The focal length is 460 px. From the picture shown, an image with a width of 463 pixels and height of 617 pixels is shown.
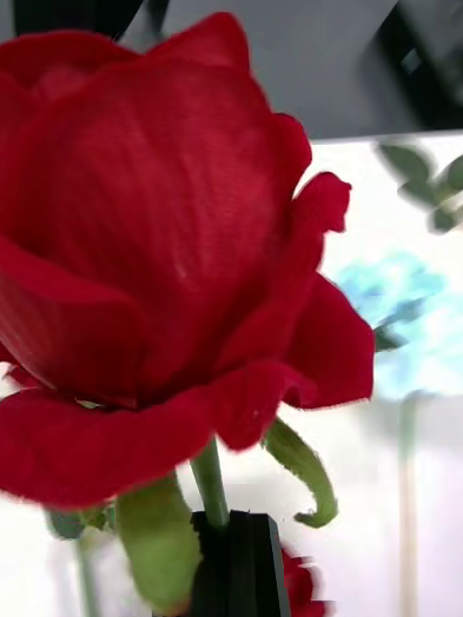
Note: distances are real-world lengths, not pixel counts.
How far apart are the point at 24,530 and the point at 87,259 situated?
0.759 ft

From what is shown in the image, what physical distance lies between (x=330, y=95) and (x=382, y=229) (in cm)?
157.8

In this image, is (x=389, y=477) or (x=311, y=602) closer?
(x=311, y=602)

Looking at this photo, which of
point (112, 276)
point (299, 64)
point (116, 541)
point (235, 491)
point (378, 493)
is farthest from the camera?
point (299, 64)

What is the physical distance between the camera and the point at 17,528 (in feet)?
0.812

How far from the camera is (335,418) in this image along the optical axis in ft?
1.141

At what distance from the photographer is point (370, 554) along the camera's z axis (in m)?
0.317

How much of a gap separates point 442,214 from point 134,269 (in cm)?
49.0

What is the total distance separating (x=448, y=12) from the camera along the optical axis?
2.101 metres

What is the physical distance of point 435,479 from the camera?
1.182 ft

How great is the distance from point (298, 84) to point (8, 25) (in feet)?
3.350

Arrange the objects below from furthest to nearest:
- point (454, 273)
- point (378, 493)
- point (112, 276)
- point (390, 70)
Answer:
point (390, 70) → point (454, 273) → point (378, 493) → point (112, 276)

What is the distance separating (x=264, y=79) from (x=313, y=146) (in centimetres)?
141.2

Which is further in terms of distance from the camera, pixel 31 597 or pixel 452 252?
pixel 452 252

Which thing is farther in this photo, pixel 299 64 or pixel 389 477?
pixel 299 64

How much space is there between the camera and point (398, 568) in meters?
0.320

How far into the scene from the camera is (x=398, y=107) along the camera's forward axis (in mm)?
1967

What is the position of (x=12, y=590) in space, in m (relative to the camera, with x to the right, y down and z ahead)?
(-0.112, 0.145, 0.236)

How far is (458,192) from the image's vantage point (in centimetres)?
51.1

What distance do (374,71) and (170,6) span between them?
3.058ft

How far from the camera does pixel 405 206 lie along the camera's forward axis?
48.1 centimetres

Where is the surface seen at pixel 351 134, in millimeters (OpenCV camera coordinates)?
(462, -671, 1762)

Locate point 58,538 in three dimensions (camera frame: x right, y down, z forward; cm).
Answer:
(-9.5, 12.6, 25.2)
